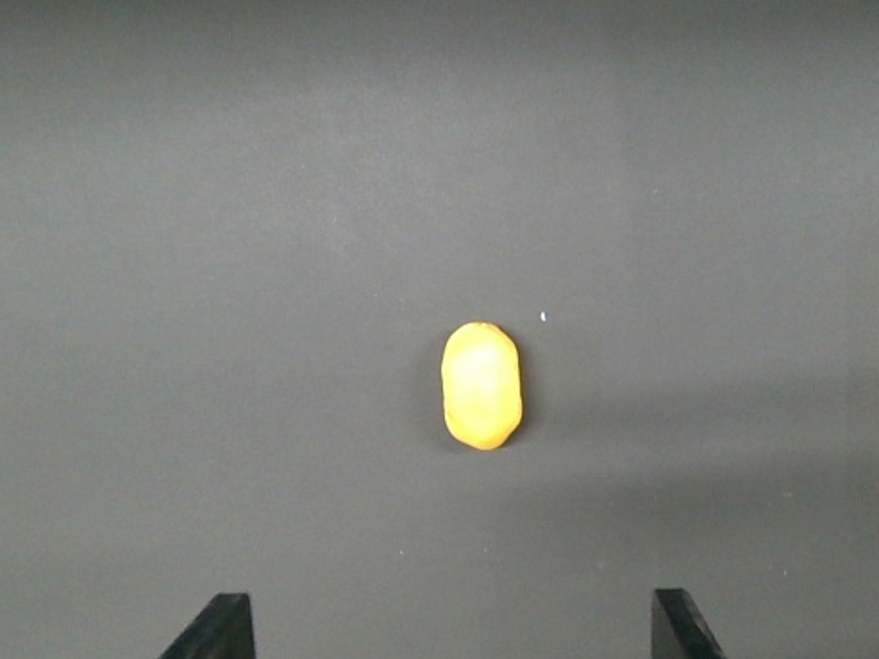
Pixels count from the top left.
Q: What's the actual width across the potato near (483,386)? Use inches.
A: Around 2.2in.
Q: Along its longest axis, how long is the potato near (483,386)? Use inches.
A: Around 3.6in.
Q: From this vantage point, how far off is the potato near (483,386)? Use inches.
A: Around 18.7in.
